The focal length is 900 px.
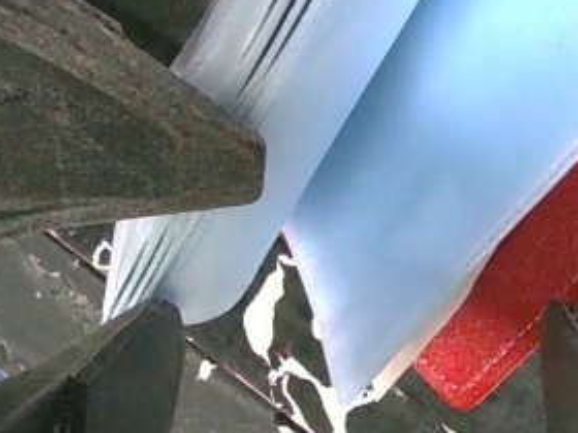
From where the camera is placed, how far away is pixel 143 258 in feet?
0.468

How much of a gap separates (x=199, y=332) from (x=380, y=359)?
91mm

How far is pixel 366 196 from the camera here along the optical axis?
5.64 inches

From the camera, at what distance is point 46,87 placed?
0.106 metres

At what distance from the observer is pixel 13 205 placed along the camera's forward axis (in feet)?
0.394

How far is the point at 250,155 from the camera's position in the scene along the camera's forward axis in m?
0.123

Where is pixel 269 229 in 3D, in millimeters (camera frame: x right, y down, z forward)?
(-3, 2, 143)

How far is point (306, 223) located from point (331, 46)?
3.6 cm

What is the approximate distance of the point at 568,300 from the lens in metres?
0.139

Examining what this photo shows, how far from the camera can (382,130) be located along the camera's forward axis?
13.9cm

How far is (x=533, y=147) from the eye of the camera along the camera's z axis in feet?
0.414

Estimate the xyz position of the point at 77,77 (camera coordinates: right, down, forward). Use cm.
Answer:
(-2.3, -1.6, 10.4)

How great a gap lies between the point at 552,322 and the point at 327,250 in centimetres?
3.9

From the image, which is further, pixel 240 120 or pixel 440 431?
pixel 440 431

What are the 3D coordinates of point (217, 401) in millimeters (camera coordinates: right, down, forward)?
(-18, 49, 240)

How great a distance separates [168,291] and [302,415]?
0.275ft

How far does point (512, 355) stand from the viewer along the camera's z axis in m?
0.151

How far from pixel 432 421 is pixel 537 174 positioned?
8.7cm
